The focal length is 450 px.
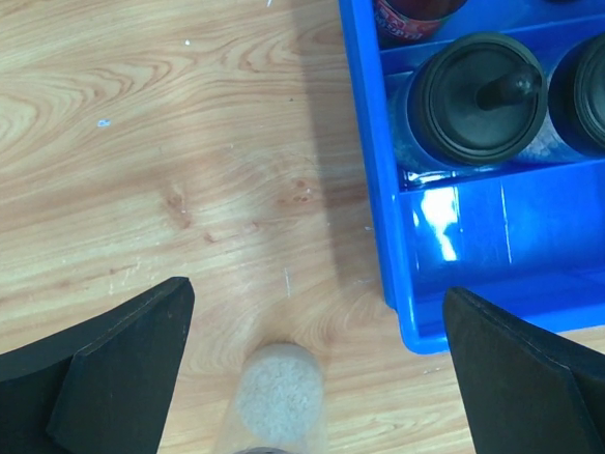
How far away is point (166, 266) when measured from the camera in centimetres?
33.4

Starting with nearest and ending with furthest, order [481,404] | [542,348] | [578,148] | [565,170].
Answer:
[542,348]
[481,404]
[578,148]
[565,170]

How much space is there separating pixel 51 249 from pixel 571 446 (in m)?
0.35

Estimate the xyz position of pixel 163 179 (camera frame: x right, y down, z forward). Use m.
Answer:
(-0.101, -0.034, 0.329)

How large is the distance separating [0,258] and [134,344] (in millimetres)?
297

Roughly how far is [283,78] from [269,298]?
160mm

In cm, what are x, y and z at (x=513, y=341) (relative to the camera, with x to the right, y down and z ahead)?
(4.5, 2.4, 9.3)

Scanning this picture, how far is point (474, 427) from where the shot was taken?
0.376 ft

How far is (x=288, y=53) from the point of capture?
31.9cm

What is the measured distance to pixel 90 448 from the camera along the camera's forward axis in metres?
0.09

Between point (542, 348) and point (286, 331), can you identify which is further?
point (286, 331)

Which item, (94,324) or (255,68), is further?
(255,68)

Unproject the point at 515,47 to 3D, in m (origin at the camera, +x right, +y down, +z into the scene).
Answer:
(0.099, -0.084, 0.205)

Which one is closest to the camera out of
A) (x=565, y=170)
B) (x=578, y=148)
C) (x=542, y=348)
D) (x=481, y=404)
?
(x=542, y=348)

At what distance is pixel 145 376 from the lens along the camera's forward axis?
0.11 metres

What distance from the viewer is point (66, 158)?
32.9 centimetres

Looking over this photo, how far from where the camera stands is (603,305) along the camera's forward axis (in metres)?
0.25

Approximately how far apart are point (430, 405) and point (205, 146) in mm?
259

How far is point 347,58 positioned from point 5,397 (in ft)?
0.98

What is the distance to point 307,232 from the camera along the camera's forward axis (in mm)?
330

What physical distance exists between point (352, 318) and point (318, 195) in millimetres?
96

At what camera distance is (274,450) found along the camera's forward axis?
19.3 cm

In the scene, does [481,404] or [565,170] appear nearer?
[481,404]
